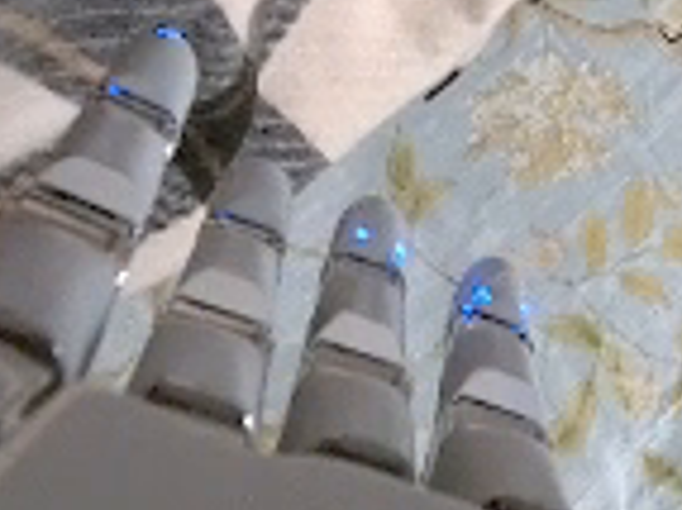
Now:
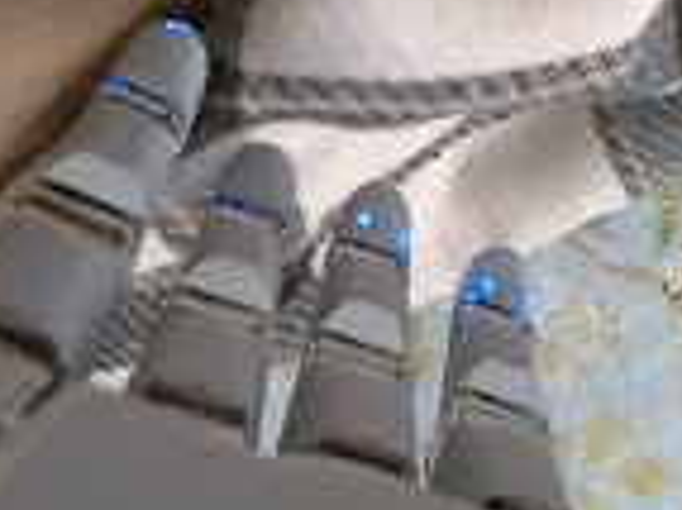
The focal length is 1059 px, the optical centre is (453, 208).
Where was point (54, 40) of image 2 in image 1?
out of view
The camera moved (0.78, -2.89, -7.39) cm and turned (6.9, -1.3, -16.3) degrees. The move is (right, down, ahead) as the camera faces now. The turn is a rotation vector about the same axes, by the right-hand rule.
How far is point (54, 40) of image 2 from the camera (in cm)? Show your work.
In image 1: out of view, so can't triangulate
Depth by eye ≈ 23.5 cm
